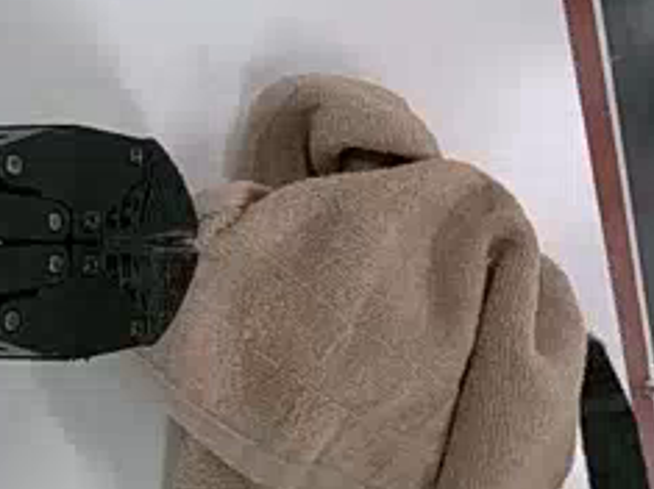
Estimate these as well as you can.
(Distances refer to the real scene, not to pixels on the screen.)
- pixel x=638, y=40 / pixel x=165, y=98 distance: 3.56 meters
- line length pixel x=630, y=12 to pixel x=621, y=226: 1.17 meters
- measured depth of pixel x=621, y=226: 2.93 meters
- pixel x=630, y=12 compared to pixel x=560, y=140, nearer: pixel x=560, y=140
